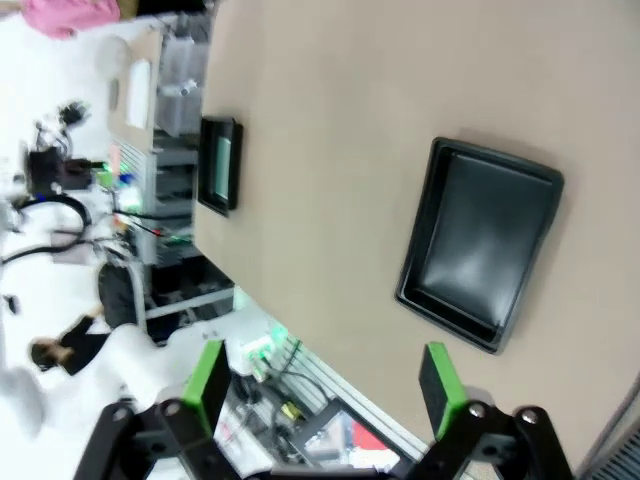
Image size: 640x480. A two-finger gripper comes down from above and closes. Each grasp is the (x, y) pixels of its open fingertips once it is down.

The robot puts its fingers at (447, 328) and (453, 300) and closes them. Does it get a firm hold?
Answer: Yes

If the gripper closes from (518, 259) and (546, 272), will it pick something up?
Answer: Yes

